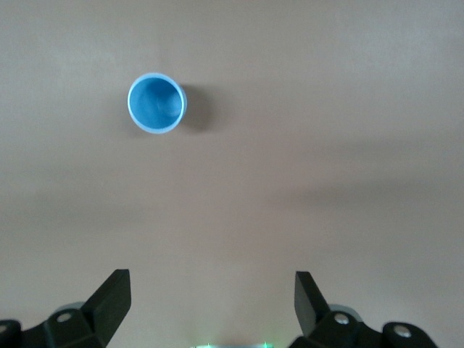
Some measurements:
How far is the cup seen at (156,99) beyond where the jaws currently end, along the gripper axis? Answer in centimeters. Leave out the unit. 33.8
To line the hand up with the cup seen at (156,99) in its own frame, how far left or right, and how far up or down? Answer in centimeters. left: 11.8, then up: 15.1
